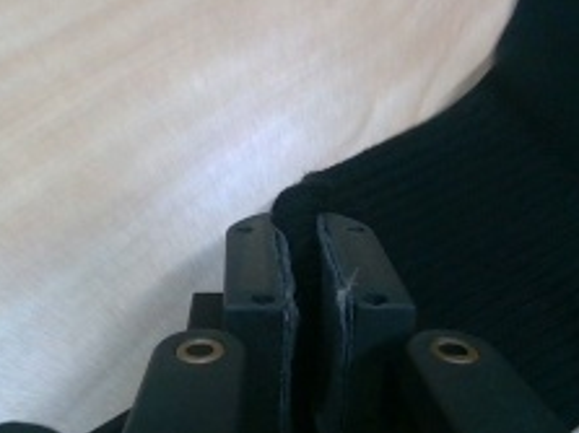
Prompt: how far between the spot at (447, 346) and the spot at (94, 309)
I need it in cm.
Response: 7.2 cm

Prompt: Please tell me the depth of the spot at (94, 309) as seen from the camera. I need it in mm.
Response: 113 mm

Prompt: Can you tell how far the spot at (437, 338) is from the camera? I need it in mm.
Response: 75 mm

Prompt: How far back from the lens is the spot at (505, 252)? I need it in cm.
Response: 11.3 cm

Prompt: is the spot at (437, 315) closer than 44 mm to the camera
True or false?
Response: False

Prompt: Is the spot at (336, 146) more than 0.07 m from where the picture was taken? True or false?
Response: True

